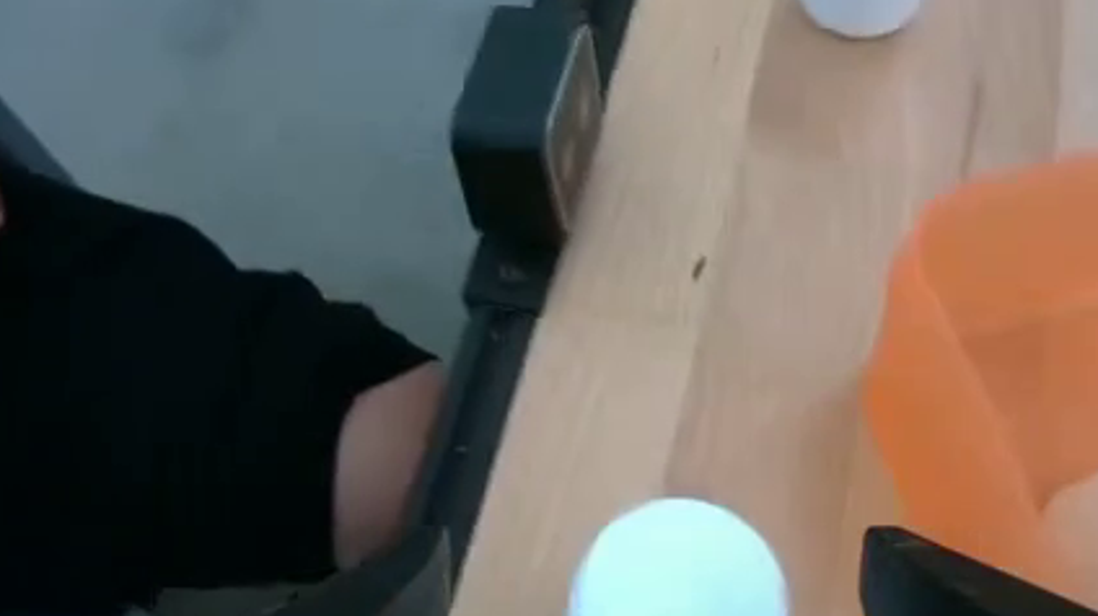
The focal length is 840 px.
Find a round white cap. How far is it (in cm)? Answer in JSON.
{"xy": [679, 588], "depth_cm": 13.9}
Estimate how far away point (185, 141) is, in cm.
128.6
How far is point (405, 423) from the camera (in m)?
0.45
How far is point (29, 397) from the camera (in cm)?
44.1
